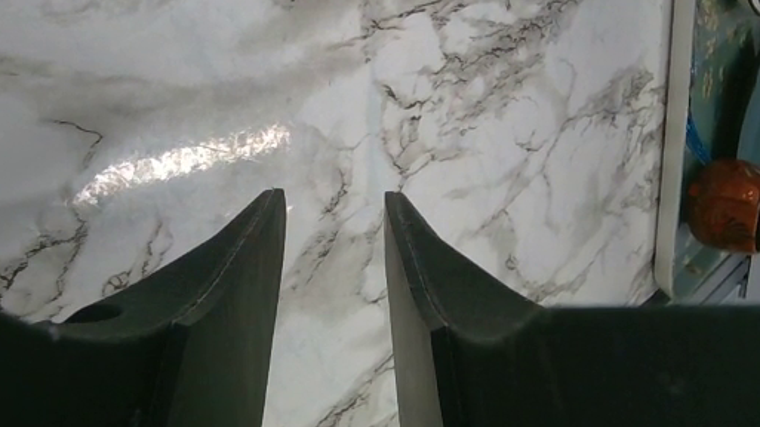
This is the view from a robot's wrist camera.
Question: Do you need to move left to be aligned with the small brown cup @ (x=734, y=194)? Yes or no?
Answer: No

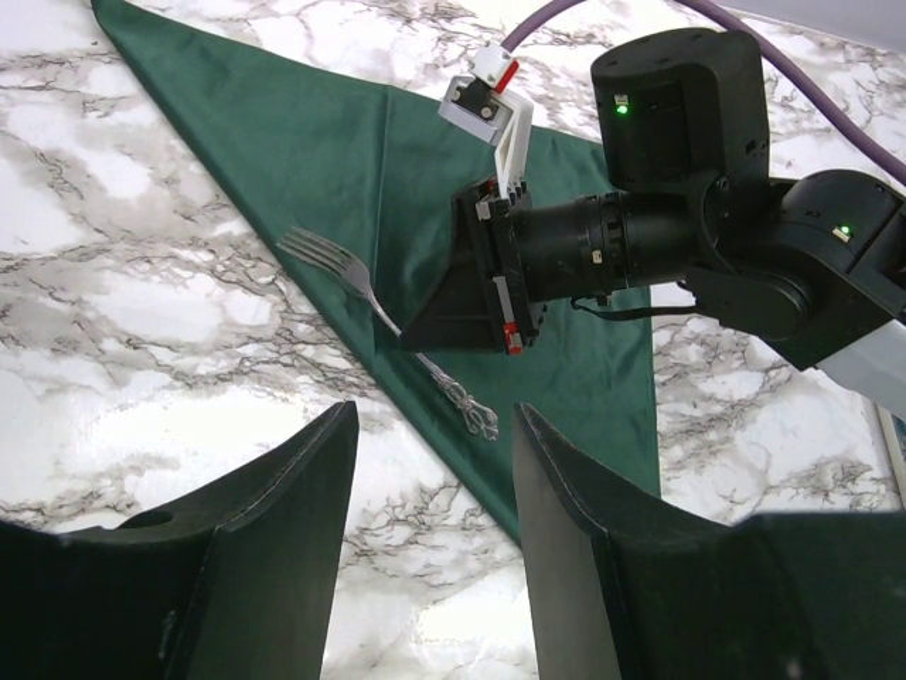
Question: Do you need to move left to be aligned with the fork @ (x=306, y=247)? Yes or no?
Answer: Yes

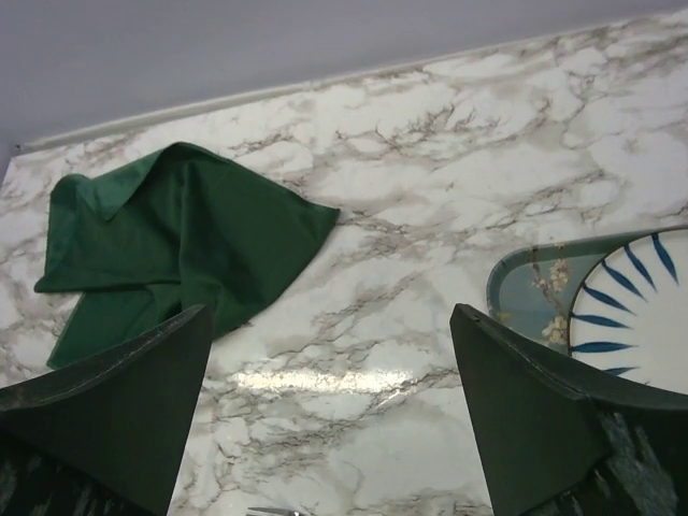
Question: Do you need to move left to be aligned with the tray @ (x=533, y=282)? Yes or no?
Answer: No

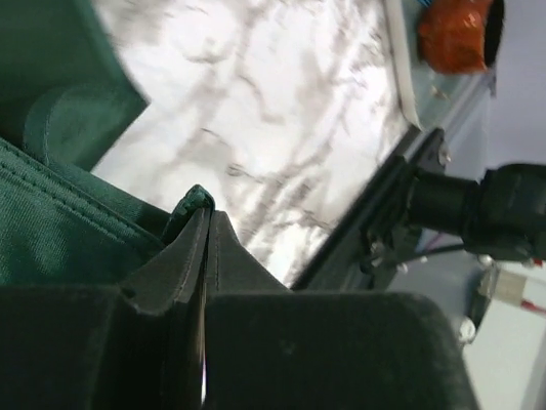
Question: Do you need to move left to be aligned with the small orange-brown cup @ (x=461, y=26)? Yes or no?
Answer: No

